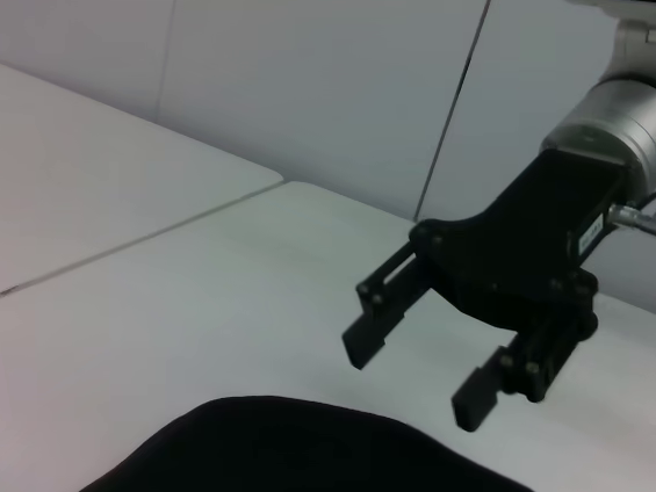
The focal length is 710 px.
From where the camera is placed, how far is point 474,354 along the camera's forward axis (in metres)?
0.59

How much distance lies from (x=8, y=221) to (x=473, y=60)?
53.6 cm

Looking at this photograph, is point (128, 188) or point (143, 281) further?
point (128, 188)

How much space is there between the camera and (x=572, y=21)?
789mm

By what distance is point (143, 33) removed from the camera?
3.175ft

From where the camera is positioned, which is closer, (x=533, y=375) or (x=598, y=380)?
(x=533, y=375)

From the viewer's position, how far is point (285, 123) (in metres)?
0.94

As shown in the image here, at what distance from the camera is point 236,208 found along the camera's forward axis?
764mm

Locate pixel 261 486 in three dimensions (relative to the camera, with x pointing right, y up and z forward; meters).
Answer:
(-0.033, -0.122, 0.356)

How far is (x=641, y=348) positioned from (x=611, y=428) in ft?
0.63

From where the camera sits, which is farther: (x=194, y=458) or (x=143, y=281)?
(x=143, y=281)

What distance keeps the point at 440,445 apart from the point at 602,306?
1.408 ft

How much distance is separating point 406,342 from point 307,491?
23.3 centimetres

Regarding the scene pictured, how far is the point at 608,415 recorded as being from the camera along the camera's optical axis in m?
0.55

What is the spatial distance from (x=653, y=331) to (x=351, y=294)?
0.34 meters

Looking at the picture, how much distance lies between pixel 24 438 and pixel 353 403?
20.5cm

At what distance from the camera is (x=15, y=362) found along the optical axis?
0.42 meters

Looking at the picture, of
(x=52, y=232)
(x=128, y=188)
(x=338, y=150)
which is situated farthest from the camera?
(x=338, y=150)

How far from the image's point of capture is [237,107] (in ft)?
3.12

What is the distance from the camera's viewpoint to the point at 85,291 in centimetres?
51.6

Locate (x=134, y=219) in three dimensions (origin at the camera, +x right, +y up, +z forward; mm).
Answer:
(-180, 24, 657)

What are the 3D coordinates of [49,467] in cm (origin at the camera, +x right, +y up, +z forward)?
(-13.7, -10.9, 35.0)

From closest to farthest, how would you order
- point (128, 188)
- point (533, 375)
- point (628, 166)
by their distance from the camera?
point (533, 375) → point (628, 166) → point (128, 188)
